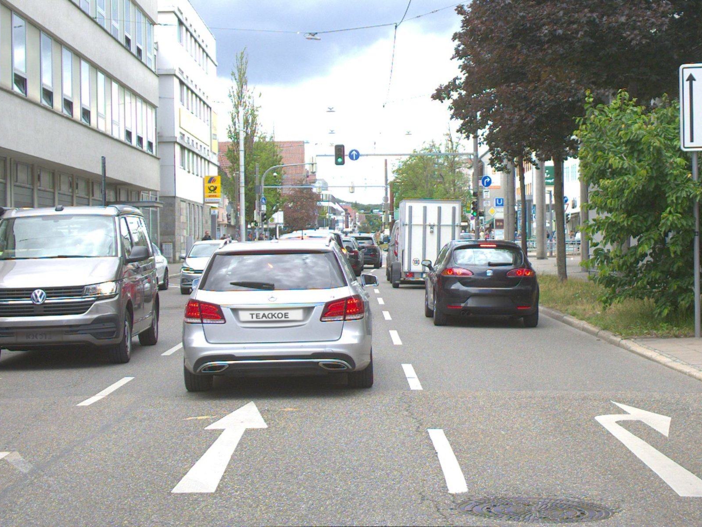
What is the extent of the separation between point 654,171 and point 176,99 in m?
61.2

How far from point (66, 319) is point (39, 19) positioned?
1098 inches

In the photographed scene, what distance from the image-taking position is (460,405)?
1335cm

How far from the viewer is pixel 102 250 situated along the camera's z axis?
1890cm

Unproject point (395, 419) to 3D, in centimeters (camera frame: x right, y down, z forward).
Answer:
(37, 128, 1246)

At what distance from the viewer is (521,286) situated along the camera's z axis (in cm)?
2418

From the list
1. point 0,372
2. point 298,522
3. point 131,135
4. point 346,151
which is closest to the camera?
point 298,522

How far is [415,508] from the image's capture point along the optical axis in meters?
8.32

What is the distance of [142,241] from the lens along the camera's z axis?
64.9ft

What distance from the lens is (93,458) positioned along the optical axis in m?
10.4

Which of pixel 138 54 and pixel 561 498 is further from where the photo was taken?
pixel 138 54

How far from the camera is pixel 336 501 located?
851 centimetres

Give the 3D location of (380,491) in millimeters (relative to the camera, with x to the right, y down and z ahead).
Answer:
(175, 1332, 8856)

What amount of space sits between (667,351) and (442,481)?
1098cm

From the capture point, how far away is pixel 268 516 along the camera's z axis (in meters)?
8.11

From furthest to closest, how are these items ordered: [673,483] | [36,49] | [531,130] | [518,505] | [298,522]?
[36,49]
[531,130]
[673,483]
[518,505]
[298,522]

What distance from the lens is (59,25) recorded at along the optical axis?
151ft

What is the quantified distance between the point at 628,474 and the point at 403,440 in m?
2.04

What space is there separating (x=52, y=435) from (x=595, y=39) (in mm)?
17413

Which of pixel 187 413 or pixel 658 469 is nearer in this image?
pixel 658 469

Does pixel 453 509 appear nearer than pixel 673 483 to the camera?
Yes

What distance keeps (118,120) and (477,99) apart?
1751cm

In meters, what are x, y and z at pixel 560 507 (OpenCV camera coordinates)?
(1.19, 1.37, 8.51)
